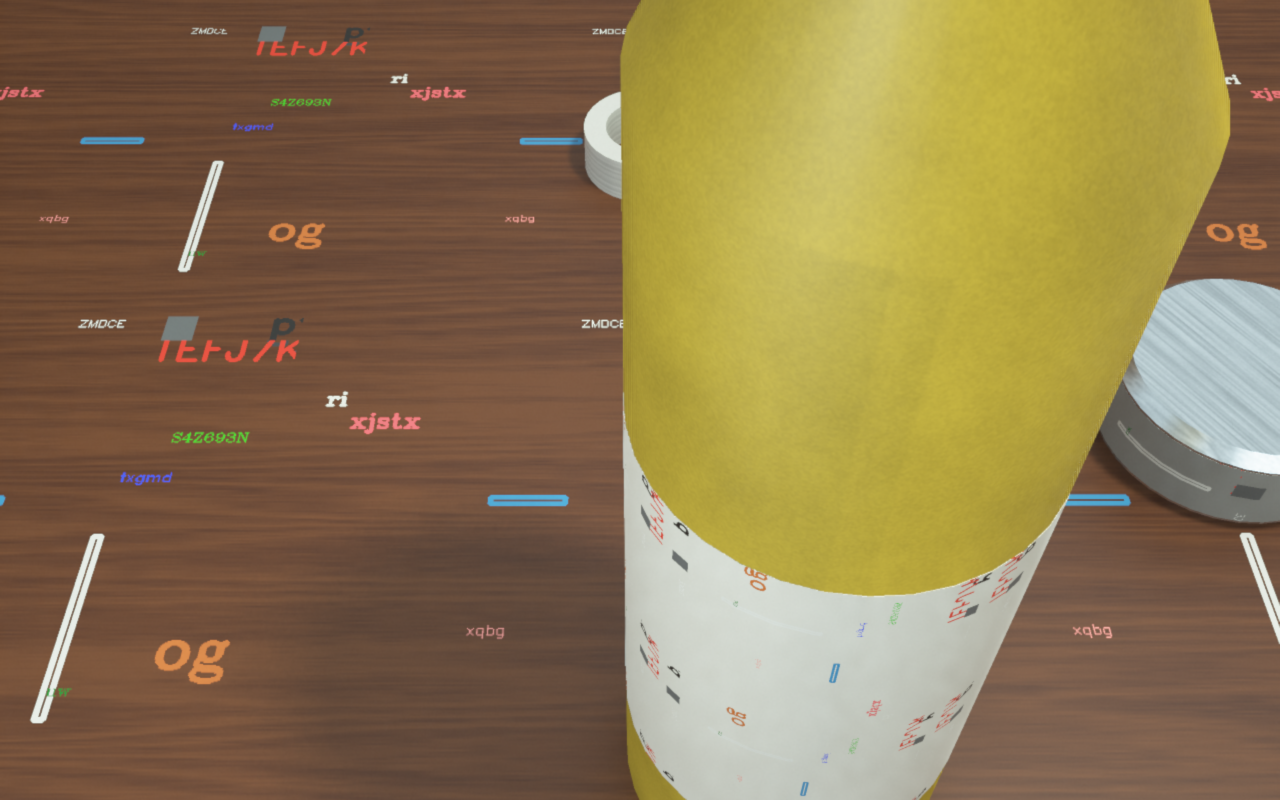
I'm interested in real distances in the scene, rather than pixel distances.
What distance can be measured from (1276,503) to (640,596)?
0.241 metres

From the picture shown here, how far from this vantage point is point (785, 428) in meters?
0.188

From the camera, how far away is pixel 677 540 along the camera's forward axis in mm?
232

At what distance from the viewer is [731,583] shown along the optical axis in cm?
22.7

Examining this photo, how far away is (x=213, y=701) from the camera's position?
0.372 metres

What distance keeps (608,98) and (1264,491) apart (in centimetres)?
29.1

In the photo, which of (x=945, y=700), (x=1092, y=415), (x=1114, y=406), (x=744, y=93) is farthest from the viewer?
(x=1114, y=406)

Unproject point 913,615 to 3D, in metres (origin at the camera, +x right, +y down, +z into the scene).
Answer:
(0.048, 0.038, 0.223)

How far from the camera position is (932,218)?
15.5 cm

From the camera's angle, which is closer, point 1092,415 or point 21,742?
point 1092,415

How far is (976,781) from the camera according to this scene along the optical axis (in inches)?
14.05

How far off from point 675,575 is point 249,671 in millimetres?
190

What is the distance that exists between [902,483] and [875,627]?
4.4 cm

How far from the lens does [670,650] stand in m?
0.265

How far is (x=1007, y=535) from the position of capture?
8.34 inches

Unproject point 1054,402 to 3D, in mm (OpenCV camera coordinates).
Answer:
(60, 0, 184)

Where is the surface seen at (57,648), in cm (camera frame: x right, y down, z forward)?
(-17.7, 7.5, 38.3)

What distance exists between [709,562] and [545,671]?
16.5cm

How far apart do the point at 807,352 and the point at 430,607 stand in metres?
0.246

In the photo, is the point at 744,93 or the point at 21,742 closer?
the point at 744,93

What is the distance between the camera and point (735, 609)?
9.16 inches

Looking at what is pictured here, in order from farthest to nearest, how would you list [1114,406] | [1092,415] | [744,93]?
[1114,406] > [1092,415] > [744,93]
